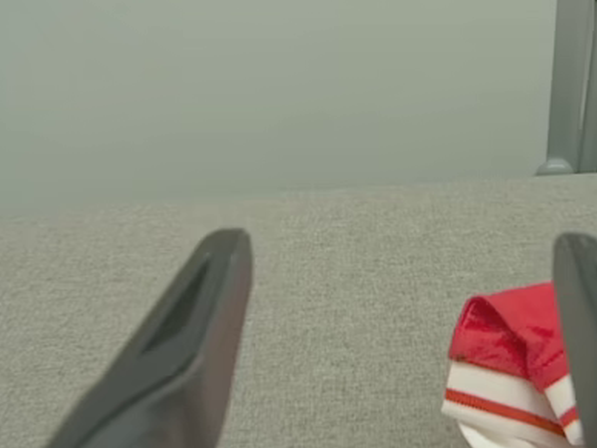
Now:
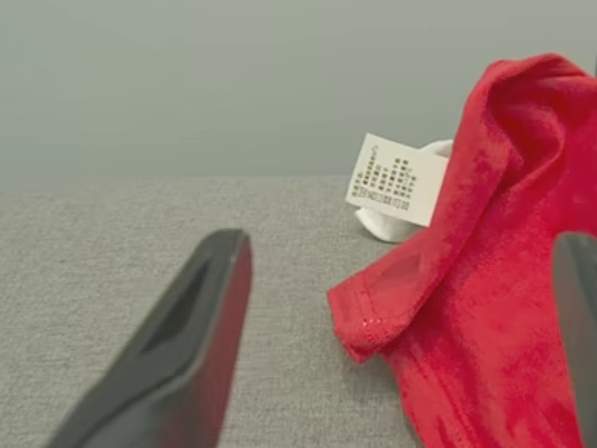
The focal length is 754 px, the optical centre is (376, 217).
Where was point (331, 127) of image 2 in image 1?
[309, 148]
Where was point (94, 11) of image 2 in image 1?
[65, 44]
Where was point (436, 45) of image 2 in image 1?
[398, 66]
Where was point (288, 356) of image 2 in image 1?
[272, 353]
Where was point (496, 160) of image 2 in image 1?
moved
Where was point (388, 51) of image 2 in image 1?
[353, 74]
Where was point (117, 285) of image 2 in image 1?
[105, 298]
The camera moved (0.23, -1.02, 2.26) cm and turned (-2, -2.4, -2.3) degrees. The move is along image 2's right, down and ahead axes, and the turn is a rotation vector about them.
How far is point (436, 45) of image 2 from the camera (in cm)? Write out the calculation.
Match in image 1: (398, 66)
Lens distortion: small
Corrected for the turn = (398, 66) rotated by (2, 2.4, 2.3) degrees = (437, 40)
Parallax in y = 40 − 45 = -5 px, too small to triangulate
Depth by eye ≈ 69.5 cm
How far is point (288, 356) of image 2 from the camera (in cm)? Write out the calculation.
Match in image 1: (272, 353)
Lens distortion: small
Corrected for the turn = (272, 353) rotated by (2, 2.4, 2.3) degrees = (300, 322)
Parallax in y = 322 − 356 = -34 px
Pixels from centre = 322 − 217 = 105 px
Depth = (focal length × move down − pixels from centre × move ahead) ÷ parallax = (754 × (-1.02) − 105 × 2.26) ÷ (-34) = (-769.08 − 237.3) ÷ (-34) = -1006.38 ÷ (-34) = 29.6 cm
